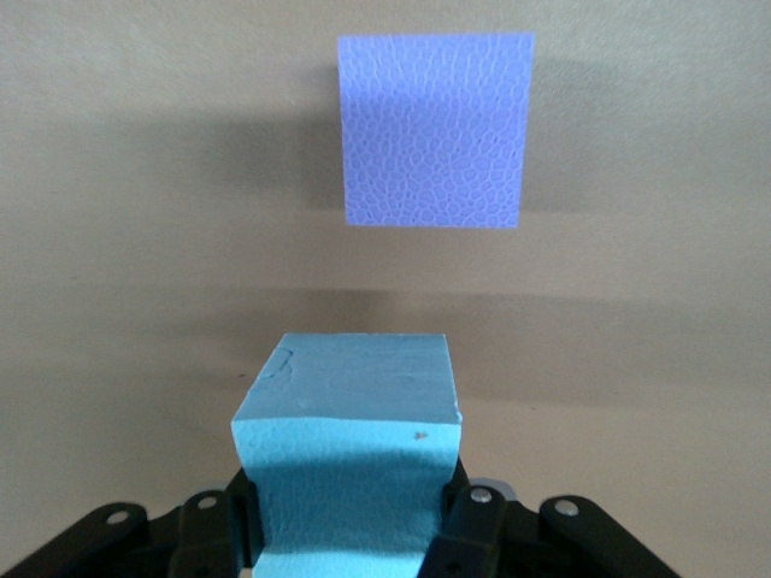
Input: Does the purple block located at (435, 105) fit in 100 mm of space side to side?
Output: yes
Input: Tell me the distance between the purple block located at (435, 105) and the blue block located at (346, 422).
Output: 99 mm
